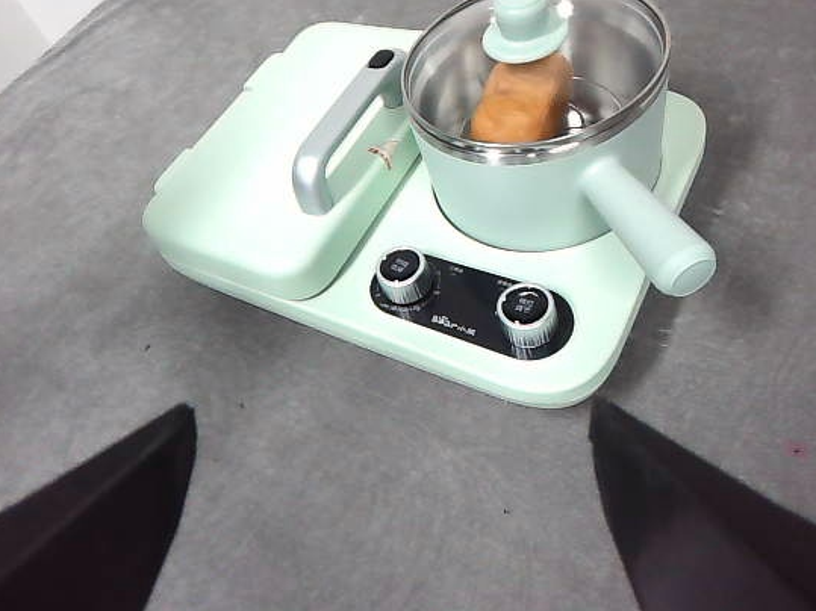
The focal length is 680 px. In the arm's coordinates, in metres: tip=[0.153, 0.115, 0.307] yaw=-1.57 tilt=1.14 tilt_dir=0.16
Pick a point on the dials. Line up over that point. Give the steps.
Dials: at (403, 274)
Going straight down, the gripper lands: below the picture
Error right in the picture ≈ -0.058 m
Error up in the picture ≈ 0.218 m
Picture right, in the arm's axes = (cos(yaw), sin(yaw)) = (cos(-1.57), sin(-1.57)) = (0.001, -1.000)
Picture up, in the arm's axes = (-sin(yaw), cos(yaw)) = (1.000, 0.001)
Move = error right × picture right + error up × picture up = -0.058 × (0.001, -1.000) + 0.218 × (1.000, 0.001) = (0.218, 0.058) m
Goal = tip + move = (0.153, 0.115) + (0.218, 0.058) = (0.371, 0.173) m
Length of the move = √(0.218² + 0.058²) = 0.226 m
Lined up already (within 0.02 m)? 0.226 ≥ 0.02, so no
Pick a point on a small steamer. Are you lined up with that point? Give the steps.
Small steamer: at (509, 204)
Going straight down, the gripper lands: below the picture
Error right in the picture ≈ 0.014 m
Error up in the picture ≈ 0.232 m
Picture right, in the arm's axes = (cos(yaw), sin(yaw)) = (cos(-1.57), sin(-1.57)) = (0.001, -1.000)
Picture up, in the arm's axes = (-sin(yaw), cos(yaw)) = (1.000, 0.001)
Move = error right × picture right + error up × picture up = 0.014 × (0.001, -1.000) + 0.232 × (1.000, 0.001) = (0.232, -0.014) m
Goal = tip + move = (0.153, 0.115) + (0.232, -0.014) = (0.385, 0.101) m
Length of the move = √(0.232² + (-0.014)²) = 0.232 m
Lined up (within 0.02 m)? 0.232 ≥ 0.02, so no
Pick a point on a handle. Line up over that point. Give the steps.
Handle: at (645, 236)
Going straight down, the gripper lands: below the picture
Error right in the picture ≈ 0.078 m
Error up in the picture ≈ 0.177 m
Picture right, in the arm's axes = (cos(yaw), sin(yaw)) = (cos(-1.57), sin(-1.57)) = (0.001, -1.000)
Picture up, in the arm's axes = (-sin(yaw), cos(yaw)) = (1.000, 0.001)
Move = error right × picture right + error up × picture up = 0.078 × (0.001, -1.000) + 0.177 × (1.000, 0.001) = (0.177, -0.078) m
Goal = tip + move = (0.153, 0.115) + (0.177, -0.078) = (0.330, 0.037) m
Length of the move = √(0.177² + (-0.078)²) = 0.193 m
Lined up already (within 0.02 m)? 0.193 ≥ 0.02, so no
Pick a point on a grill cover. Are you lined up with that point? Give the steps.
Grill cover: at (261, 188)
Going straight down, the gripper lands: below the picture
Error right in the picture ≈ -0.156 m
Error up in the picture ≈ 0.305 m
Picture right, in the arm's axes = (cos(yaw), sin(yaw)) = (cos(-1.57), sin(-1.57)) = (0.001, -1.000)
Picture up, in the arm's axes = (-sin(yaw), cos(yaw)) = (1.000, 0.001)
Move = error right × picture right + error up × picture up = -0.156 × (0.001, -1.000) + 0.305 × (1.000, 0.001) = (0.305, 0.156) m
Goal = tip + move = (0.153, 0.115) + (0.305, 0.156) = (0.458, 0.271) m
Length of the move = √(0.305² + 0.156²) = 0.343 m
Lined up (within 0.02 m)? 0.343 ≥ 0.02, so no
